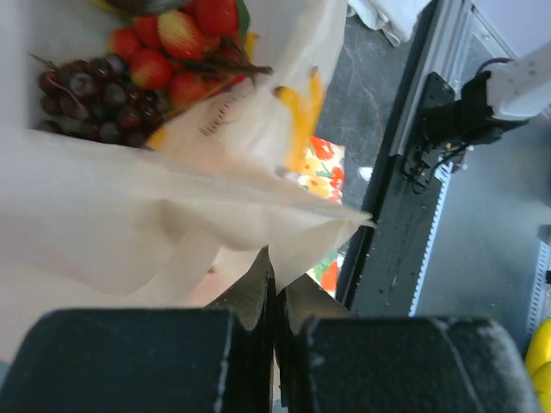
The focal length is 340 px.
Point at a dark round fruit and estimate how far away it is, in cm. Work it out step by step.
Location: (129, 118)
Edges: (129, 105), (129, 128)
Apparent size = 128 - 105 = 23 px
Actual size ≈ 2.0 cm
Depth = focal length · actual size / apparent size = 340 · 2.0 / 23 = 29.6 cm
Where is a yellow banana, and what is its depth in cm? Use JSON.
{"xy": [536, 352], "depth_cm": 60.4}
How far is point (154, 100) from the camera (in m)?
0.323
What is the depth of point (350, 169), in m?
0.483
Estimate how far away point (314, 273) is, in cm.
40.2
